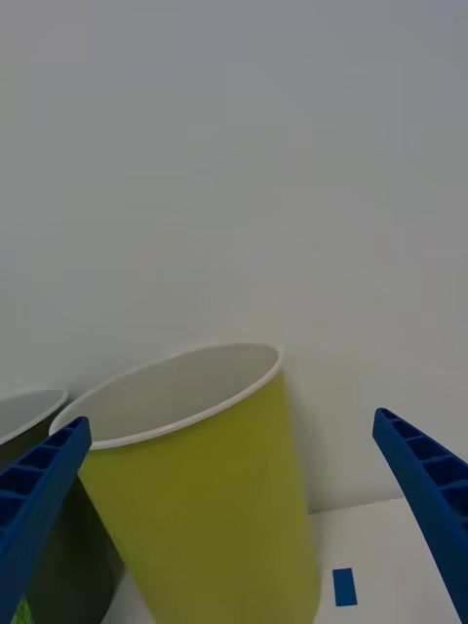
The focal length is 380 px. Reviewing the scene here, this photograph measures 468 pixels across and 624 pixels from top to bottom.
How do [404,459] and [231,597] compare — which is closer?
[404,459]

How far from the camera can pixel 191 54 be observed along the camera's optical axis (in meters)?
0.36

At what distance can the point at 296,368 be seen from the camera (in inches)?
16.73

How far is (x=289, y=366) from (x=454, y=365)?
17.7 cm

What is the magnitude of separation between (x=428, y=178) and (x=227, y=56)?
0.23 metres

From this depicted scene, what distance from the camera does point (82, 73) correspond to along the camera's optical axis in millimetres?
383

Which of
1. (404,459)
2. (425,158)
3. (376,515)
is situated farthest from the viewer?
(376,515)

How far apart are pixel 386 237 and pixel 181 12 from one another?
0.962ft

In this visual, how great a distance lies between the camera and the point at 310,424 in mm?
438

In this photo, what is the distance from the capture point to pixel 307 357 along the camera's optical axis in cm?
42.1

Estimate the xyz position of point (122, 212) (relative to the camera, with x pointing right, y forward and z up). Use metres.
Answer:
(-0.117, 0.403, 0.107)

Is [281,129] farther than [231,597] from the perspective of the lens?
Yes

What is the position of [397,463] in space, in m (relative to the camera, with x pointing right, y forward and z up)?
(0.054, 0.125, -0.050)

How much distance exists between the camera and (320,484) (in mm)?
453

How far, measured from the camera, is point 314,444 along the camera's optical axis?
1.454ft

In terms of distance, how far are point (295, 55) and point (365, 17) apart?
6.8 cm

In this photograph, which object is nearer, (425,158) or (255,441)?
(255,441)

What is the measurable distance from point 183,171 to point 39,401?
0.31 m

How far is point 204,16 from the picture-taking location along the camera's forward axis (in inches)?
14.09

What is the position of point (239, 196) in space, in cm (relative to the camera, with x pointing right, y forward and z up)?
(0.7, 38.9, 11.9)

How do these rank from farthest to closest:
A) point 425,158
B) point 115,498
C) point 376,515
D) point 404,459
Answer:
point 376,515
point 425,158
point 115,498
point 404,459

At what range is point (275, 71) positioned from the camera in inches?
14.23

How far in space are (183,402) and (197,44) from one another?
36.7 cm
